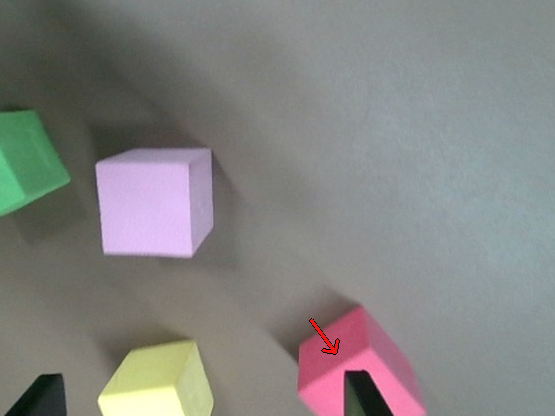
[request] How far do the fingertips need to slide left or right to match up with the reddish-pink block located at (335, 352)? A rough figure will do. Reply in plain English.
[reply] Taken left-right from the claw, the reddish-pink block located at (335, 352) is located 8 cm to the right.
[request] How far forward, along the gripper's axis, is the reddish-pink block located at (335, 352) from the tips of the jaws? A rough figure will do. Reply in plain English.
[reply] Depth-wise, along the approach, the reddish-pink block located at (335, 352) lies in front of the fingers by 15 cm.
